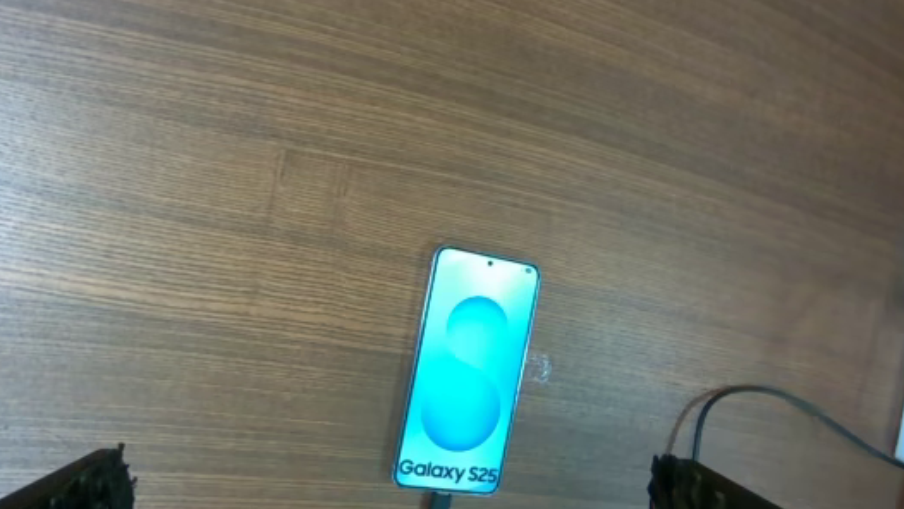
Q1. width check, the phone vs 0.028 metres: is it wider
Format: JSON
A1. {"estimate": true}

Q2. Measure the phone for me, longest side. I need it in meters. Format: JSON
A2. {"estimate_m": 0.15}

